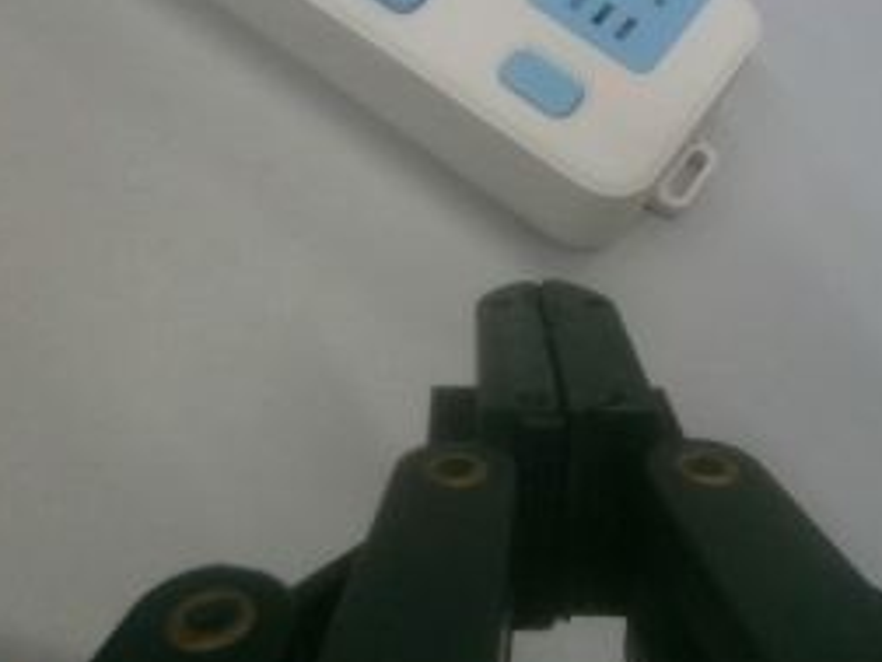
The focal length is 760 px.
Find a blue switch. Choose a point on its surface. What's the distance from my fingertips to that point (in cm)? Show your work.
Where the fingertips would meet: pixel (531, 338), depth ≈ 11.2 cm
Blue switch: pixel (530, 75), depth ≈ 16.6 cm
Ahead = object depth - fingertip depth = 16.6 - 11.2 = 5.4 cm
Right of the fingertips ≈ 0.4 cm
Down from the fingertips ≈ -5.4 cm
Distance = √(ahead² + right² + down²) = √(5.4² + 0.4² + (-5.4)²) = 7.6 cm
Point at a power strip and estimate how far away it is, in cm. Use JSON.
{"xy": [512, 22], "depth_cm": 17.1}
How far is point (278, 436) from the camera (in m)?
0.162
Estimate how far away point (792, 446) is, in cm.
17.3
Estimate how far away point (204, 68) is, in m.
0.192
